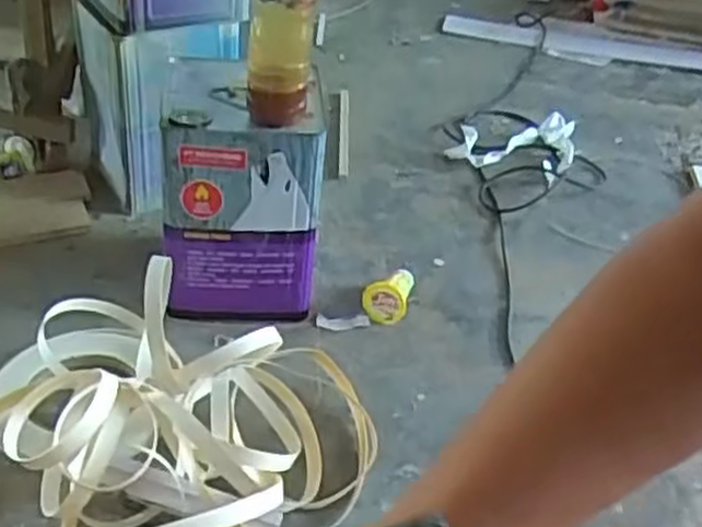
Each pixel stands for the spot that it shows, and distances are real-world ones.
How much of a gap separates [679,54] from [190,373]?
197.4 cm

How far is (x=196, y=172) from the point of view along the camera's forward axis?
1.183m

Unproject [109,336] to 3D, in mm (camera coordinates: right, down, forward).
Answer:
(-369, 111, 1271)

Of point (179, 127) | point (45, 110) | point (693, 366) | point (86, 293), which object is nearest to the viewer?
point (693, 366)

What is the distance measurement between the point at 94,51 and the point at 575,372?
1253 millimetres

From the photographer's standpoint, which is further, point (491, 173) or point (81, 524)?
point (491, 173)

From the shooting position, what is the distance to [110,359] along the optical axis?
4.121 ft

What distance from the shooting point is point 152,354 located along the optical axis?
1127mm

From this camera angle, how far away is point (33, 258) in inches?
55.53

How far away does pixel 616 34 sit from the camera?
257.3cm

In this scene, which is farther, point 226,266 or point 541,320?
point 541,320

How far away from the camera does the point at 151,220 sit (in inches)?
61.31

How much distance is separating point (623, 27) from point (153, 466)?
2101 millimetres

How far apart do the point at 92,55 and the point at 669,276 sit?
4.158 feet

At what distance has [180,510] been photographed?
0.998m

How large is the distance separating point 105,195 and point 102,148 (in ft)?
0.308

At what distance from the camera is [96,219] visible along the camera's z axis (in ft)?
5.032

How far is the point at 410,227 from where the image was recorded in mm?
1638

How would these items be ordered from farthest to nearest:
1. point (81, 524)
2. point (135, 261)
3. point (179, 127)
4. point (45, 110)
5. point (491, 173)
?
point (491, 173), point (45, 110), point (135, 261), point (179, 127), point (81, 524)

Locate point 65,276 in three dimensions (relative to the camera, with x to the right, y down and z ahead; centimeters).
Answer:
(-47.8, 2.1, 138.5)

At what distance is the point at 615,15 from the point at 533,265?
1.301 m

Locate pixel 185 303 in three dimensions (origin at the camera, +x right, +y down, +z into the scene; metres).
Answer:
(-0.260, 0.063, 1.308)

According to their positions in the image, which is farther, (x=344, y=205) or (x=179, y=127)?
(x=344, y=205)
